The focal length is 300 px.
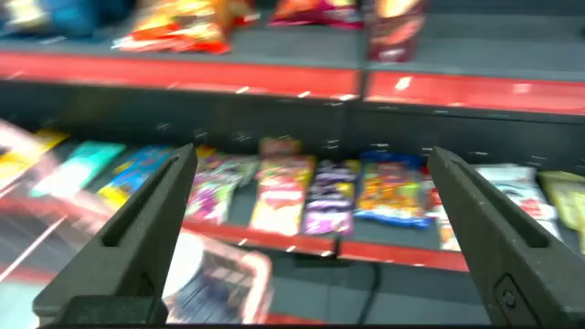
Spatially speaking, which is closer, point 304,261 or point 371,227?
point 371,227

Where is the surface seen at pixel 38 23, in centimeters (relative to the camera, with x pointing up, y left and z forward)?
(26.0, 45.0, 51.0)

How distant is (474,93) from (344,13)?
0.901 ft

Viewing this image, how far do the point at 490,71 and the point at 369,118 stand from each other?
40.8 centimetres

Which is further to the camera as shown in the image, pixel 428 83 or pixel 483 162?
pixel 483 162

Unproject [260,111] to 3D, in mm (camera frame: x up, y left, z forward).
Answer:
(166, 101, 825)

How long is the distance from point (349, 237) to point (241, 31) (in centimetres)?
48.9

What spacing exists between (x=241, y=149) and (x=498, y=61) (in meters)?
0.690

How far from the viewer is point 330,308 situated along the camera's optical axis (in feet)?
3.151

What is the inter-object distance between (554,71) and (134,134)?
1.021 m

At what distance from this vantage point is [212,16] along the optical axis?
461mm

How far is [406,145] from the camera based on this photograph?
32.95 inches

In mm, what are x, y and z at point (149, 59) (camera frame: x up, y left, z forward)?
(175, 230, 458)

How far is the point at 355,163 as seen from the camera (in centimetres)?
83.5

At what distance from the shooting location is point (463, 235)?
104 millimetres

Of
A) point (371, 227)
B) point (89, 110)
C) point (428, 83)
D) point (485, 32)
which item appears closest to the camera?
point (428, 83)

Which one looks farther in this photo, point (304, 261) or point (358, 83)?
point (304, 261)

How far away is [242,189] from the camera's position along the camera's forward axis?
80.1cm

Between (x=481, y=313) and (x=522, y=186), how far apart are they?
18.13 inches

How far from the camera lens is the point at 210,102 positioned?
813 mm

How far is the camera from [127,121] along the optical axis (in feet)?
2.993

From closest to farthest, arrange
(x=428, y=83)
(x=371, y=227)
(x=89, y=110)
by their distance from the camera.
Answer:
(x=428, y=83)
(x=371, y=227)
(x=89, y=110)

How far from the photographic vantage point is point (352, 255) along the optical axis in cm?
69.4
